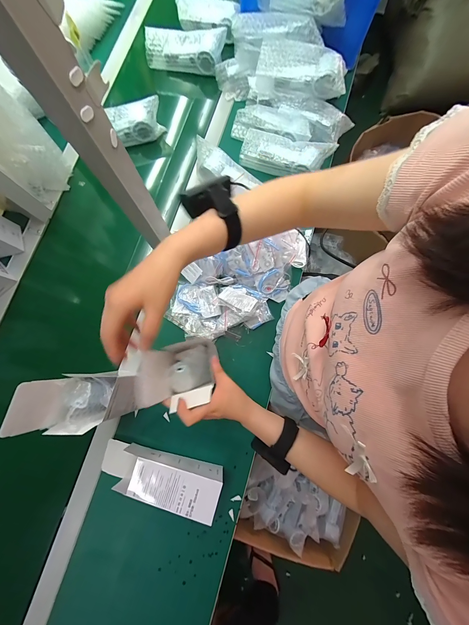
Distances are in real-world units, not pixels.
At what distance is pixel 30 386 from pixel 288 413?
40.5 cm

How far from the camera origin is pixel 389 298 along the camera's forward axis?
0.202m

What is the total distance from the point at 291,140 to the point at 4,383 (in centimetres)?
95.6

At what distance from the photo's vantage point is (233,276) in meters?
0.564

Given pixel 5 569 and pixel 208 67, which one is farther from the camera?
pixel 5 569

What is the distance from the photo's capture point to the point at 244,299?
53.4 cm

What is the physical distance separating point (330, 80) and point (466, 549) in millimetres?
773

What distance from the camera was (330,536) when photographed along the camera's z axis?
869mm

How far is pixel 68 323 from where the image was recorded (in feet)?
2.681

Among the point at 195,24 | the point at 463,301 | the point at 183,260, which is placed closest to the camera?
the point at 463,301

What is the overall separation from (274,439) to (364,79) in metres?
2.013

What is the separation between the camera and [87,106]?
9.44 inches

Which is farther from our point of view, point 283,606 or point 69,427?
point 283,606

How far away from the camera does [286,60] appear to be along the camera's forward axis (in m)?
0.554

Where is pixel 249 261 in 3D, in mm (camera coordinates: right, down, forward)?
(33, -114, 540)

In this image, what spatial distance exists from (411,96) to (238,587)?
8.778 feet

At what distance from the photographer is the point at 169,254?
264 millimetres

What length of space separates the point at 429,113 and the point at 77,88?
1391 millimetres

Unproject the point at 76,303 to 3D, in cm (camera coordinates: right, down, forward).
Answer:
(-54.2, -3.1, 83.7)

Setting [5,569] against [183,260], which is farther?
[5,569]

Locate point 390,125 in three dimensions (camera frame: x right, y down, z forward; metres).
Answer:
(0.662, -0.796, 1.033)

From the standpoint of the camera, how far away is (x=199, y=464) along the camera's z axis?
19.37 inches

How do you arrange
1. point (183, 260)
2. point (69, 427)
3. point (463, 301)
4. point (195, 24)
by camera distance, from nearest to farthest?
point (463, 301) < point (183, 260) < point (69, 427) < point (195, 24)
